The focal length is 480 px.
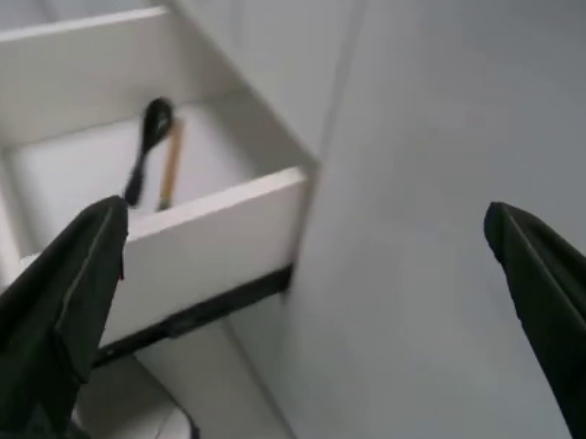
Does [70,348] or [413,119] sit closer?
[70,348]

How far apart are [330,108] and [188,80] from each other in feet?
1.168

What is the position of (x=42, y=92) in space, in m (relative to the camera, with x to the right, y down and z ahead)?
(-0.293, -0.149, 0.547)

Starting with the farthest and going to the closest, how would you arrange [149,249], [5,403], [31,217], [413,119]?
[31,217], [149,249], [413,119], [5,403]

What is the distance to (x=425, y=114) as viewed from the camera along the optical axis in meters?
0.273

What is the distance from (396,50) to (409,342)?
0.689 ft

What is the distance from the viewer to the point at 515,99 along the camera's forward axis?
0.223 meters

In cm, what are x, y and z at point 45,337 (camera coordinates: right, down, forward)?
(-4.1, 2.0, 7.7)

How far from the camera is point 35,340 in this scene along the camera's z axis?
0.075m

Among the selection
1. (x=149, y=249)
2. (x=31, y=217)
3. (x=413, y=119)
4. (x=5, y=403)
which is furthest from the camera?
(x=31, y=217)

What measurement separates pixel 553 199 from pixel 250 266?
0.990ft

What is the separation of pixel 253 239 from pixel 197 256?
56 millimetres

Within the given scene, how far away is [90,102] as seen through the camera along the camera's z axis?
587 mm

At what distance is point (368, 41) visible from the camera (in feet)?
0.957

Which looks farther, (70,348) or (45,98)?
(45,98)

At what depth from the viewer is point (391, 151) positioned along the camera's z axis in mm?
308

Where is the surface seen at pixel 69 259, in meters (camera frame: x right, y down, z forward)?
(-0.045, 0.008, 0.094)

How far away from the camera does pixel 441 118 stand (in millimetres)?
264

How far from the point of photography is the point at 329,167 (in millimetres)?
376

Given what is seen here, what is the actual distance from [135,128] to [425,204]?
455mm

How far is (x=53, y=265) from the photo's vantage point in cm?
9.1

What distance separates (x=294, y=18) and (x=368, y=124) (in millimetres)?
101

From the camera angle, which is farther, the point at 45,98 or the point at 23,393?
the point at 45,98
